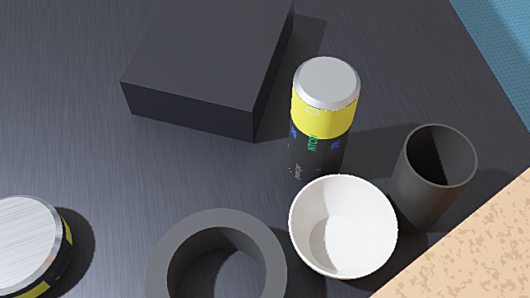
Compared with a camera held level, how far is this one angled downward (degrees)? 60
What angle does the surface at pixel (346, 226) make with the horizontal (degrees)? 0
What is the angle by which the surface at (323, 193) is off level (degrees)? 68
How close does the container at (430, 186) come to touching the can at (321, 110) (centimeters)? 4.6
